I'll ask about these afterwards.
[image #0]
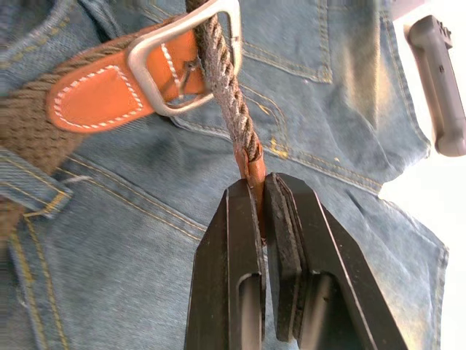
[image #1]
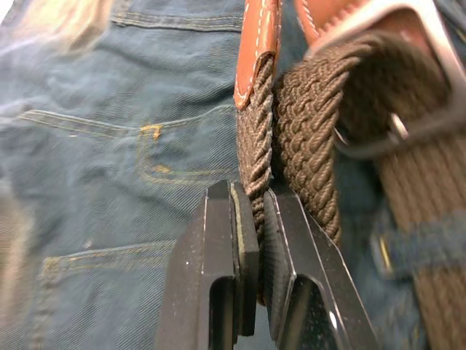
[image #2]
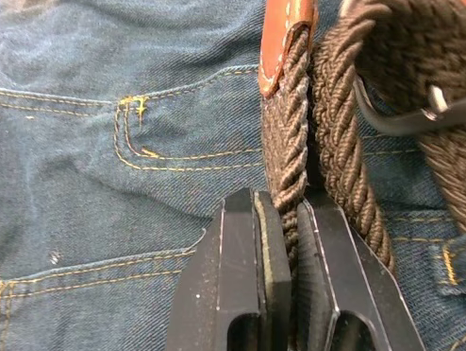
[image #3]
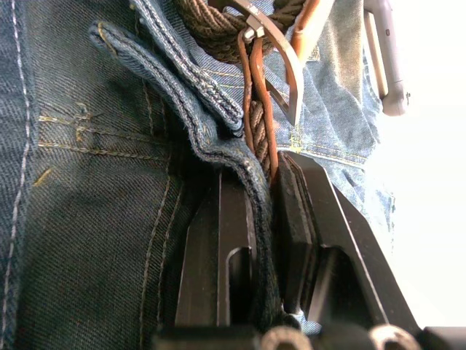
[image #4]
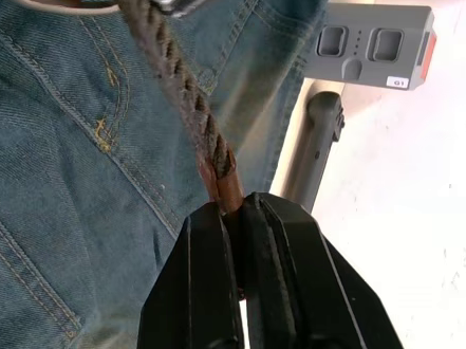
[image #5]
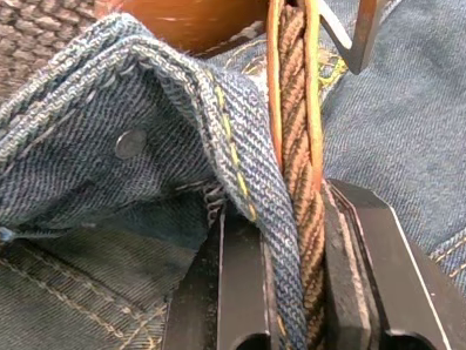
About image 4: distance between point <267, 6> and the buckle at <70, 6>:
25.4cm
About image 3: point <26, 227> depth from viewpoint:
6.6cm
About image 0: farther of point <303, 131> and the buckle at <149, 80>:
point <303, 131>
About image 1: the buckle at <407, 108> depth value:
8.9cm
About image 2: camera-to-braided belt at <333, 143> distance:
8.2cm
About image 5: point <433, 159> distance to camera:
15.1cm
